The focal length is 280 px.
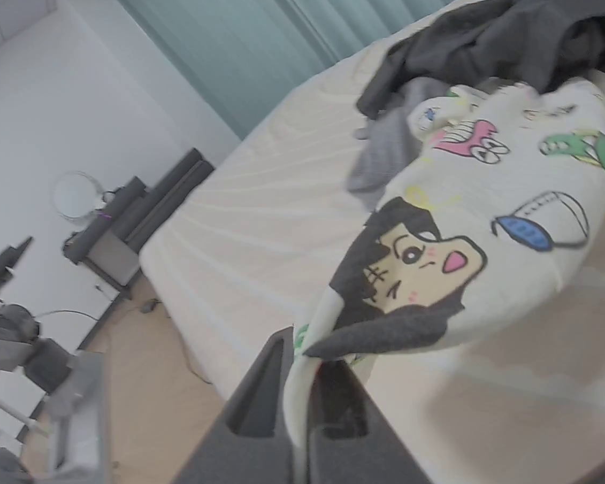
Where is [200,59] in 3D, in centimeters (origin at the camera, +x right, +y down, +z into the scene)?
(-96.9, -168.4, 211.8)

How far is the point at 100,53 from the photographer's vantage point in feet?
6.53

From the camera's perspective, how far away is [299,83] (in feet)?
6.17

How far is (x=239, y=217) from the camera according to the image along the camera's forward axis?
0.67 metres

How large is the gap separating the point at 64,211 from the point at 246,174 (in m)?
2.46

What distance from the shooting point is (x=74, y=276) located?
226.2cm

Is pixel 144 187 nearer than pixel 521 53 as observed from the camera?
No

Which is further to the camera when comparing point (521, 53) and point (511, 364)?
point (521, 53)

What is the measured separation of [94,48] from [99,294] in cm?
258.4

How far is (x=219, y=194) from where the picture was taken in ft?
3.16

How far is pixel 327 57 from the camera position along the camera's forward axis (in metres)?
1.59

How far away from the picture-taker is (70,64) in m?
1.95

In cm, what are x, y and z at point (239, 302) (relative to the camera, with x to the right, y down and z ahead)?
(-9.5, 9.5, 42.0)

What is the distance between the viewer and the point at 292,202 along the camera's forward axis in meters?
0.53

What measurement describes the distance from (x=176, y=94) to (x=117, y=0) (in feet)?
4.34

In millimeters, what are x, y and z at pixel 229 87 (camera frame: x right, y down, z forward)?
(-688, -1432, 2271)

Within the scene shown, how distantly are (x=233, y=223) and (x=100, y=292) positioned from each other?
2637 mm

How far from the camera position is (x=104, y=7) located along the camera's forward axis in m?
1.77

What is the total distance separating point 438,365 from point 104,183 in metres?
3.11

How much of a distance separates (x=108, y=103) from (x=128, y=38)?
731 mm

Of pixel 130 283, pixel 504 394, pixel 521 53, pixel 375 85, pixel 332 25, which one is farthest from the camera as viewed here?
pixel 130 283

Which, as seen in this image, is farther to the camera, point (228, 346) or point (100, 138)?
point (100, 138)

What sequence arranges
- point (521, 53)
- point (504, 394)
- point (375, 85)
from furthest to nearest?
point (375, 85), point (521, 53), point (504, 394)
